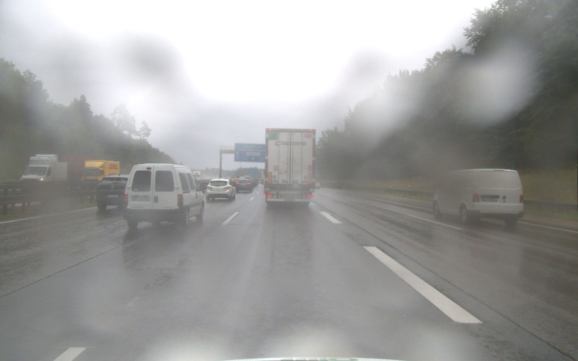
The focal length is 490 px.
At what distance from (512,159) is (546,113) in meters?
13.8

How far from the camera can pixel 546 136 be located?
36.6 metres

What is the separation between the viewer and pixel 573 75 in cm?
3761

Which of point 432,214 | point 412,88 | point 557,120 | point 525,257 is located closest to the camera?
point 525,257

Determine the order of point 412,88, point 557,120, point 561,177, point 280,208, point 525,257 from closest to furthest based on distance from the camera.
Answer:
point 525,257 → point 280,208 → point 561,177 → point 557,120 → point 412,88

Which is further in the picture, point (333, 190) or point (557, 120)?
point (557, 120)

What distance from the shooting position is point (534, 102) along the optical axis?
38.2 meters

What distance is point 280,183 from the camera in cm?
2488

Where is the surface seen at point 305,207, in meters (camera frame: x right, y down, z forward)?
(0.59, 1.46, 25.02)

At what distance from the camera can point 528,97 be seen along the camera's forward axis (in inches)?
1801

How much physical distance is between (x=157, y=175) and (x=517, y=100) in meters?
40.6

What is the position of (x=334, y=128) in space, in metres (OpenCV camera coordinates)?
(2.07, -2.37, 24.89)

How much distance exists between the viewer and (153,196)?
1387 cm

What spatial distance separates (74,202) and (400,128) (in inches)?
1979

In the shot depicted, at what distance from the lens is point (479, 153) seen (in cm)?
5340

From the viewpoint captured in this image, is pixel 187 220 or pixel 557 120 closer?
pixel 187 220

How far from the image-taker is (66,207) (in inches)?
940

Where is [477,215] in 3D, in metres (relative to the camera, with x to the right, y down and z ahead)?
(6.20, 1.23, 16.45)

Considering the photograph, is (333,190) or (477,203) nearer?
(477,203)

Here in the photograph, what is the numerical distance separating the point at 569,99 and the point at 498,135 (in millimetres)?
14413

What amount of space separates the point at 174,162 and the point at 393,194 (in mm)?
45980

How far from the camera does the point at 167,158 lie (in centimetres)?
1400

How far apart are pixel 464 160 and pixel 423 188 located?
20191 millimetres
